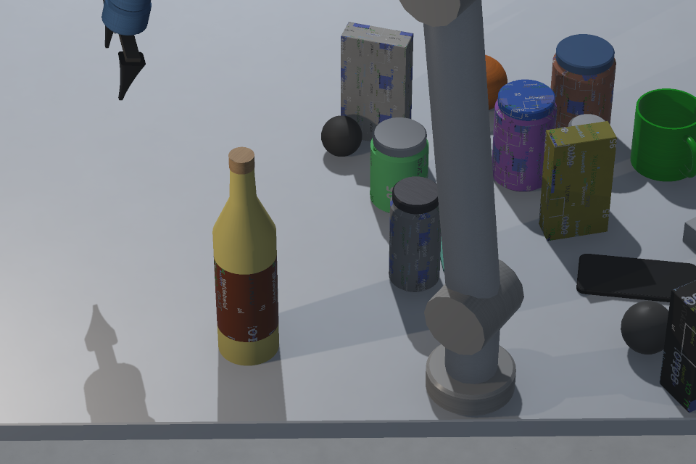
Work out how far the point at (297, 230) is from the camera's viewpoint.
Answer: 287 centimeters
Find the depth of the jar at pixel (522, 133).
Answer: 287 centimeters
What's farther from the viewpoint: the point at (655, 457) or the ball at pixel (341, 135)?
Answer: The point at (655, 457)
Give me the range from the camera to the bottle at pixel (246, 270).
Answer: 258 centimeters
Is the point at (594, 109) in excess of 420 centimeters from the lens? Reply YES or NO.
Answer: NO
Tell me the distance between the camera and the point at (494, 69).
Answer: 303 centimeters
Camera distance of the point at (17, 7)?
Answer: 327 centimeters
